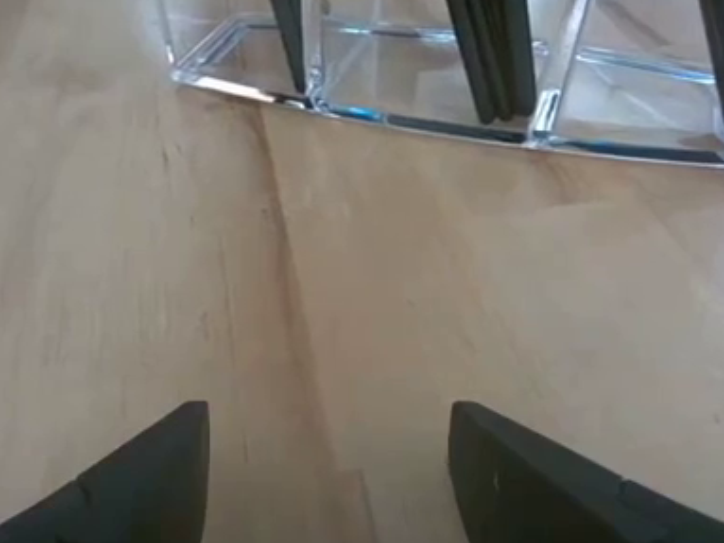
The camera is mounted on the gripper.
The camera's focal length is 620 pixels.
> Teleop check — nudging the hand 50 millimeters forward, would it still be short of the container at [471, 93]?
yes
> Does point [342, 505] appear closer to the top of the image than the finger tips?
No.
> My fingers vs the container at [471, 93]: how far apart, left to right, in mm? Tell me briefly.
About 48 millimeters to the right, I think.
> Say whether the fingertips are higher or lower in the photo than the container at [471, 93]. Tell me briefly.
The fingertips are lower in the photo.
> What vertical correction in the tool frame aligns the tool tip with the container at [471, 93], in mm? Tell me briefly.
Approximately 55 millimeters up.
